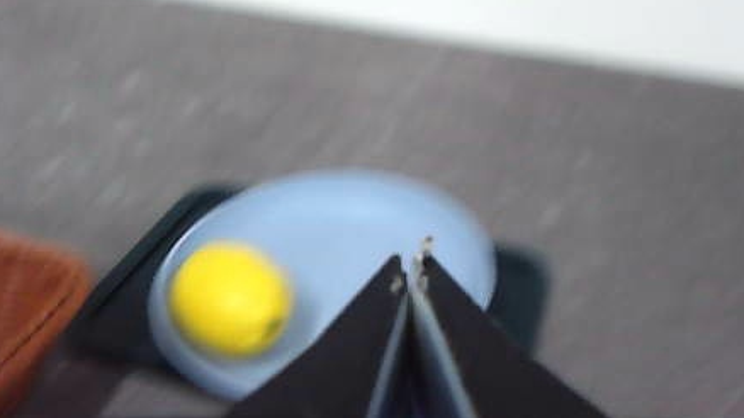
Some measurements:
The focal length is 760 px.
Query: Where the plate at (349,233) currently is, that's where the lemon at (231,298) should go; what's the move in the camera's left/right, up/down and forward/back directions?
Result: right by 5.3 centimetres, up by 1.8 centimetres, forward by 11.4 centimetres
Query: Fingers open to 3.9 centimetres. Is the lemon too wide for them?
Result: yes
